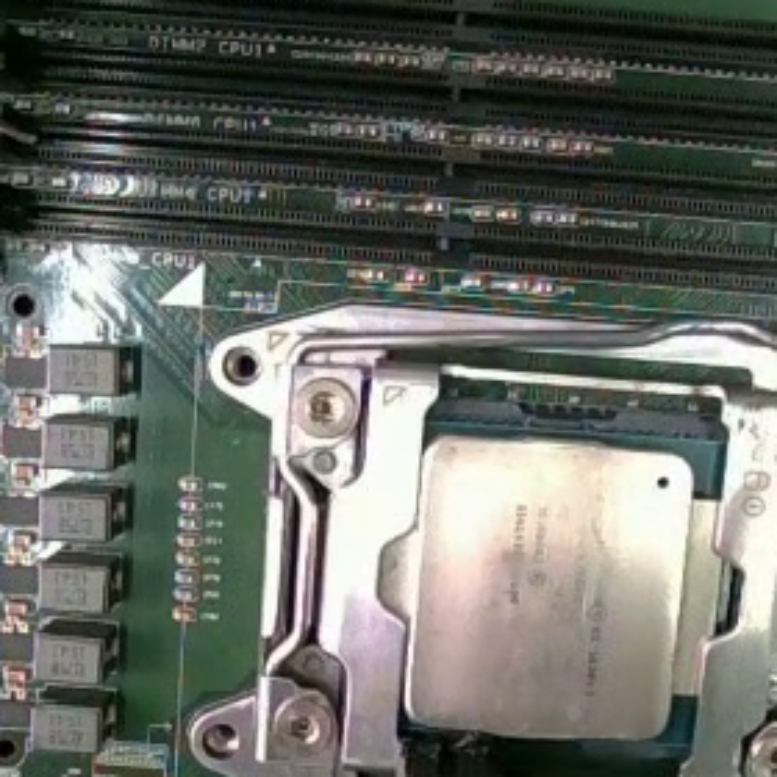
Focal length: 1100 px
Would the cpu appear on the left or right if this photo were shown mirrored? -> left
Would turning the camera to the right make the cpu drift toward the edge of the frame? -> no
